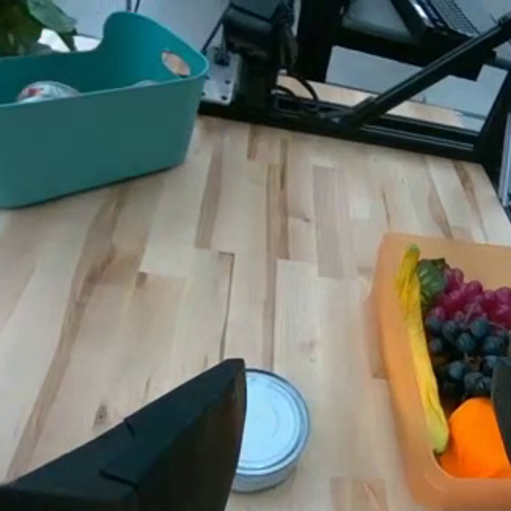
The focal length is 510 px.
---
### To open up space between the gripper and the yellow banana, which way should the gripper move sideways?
Left.

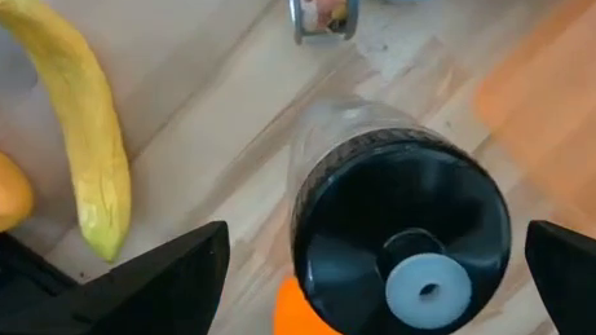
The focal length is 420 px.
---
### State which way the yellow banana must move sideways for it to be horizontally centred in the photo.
Right.

